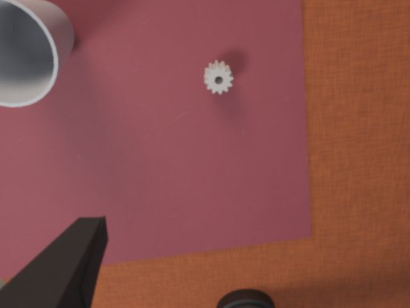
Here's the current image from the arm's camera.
In camera coordinates, the surface at (x=76, y=180) has a depth of 45.6 centimetres.
The actual distance between the cup located at (x=7, y=46) and the surface at (x=298, y=60) is close to 29.1 centimetres.
The estimated depth of the gear located at (x=218, y=81) from the camera is 38.7 centimetres.
The estimated depth of the cup located at (x=7, y=46) from the camera is 35.9 centimetres.
From where the picture was taken, the surface at (x=269, y=272) is about 53.7 centimetres away.
In this image, the depth of the surface at (x=400, y=282) is roughly 55.1 centimetres.
Between the surface at (x=3, y=201) and the surface at (x=298, y=60), the one that comes first in depth is the surface at (x=298, y=60).
